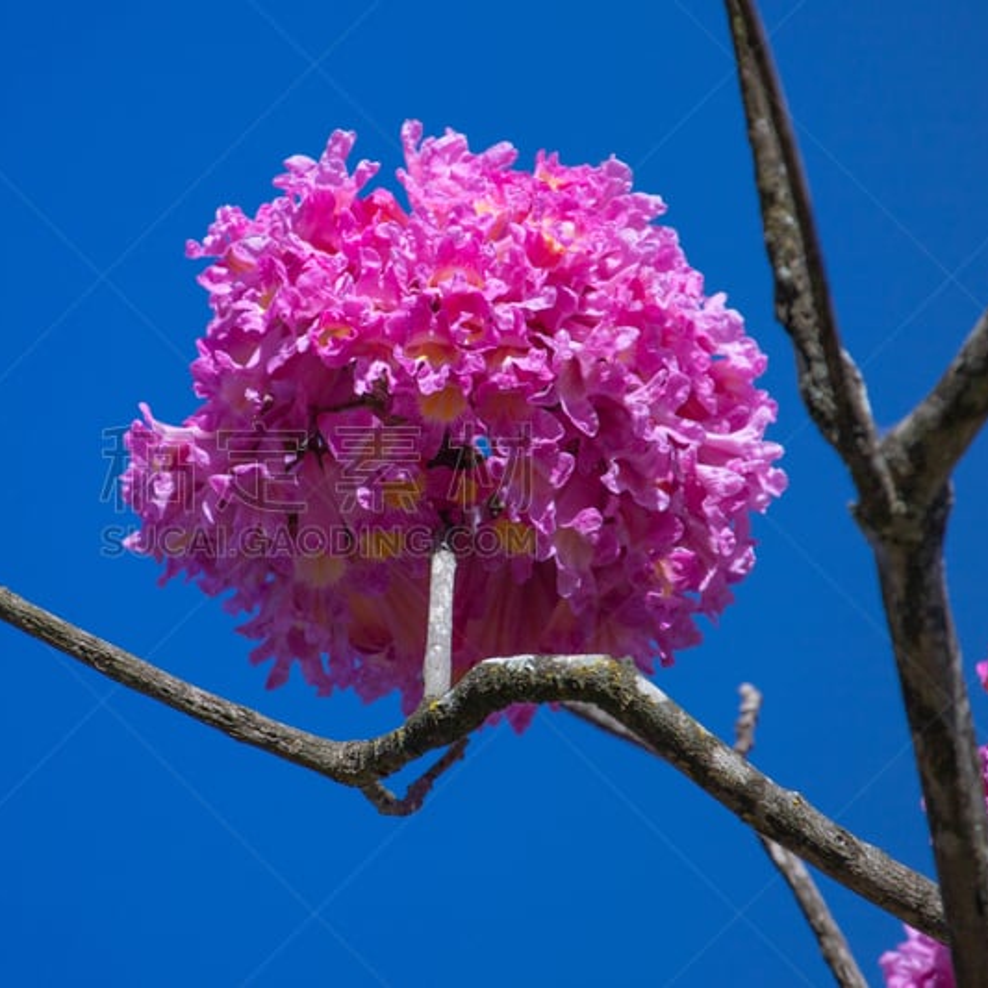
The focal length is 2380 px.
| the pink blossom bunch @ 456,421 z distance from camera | 29 inches. |
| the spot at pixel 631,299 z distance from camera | 30 inches. |
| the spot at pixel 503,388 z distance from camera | 29 inches. |
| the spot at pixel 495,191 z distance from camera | 30 inches. |
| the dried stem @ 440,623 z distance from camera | 29 inches. |
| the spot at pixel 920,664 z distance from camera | 22 inches. |
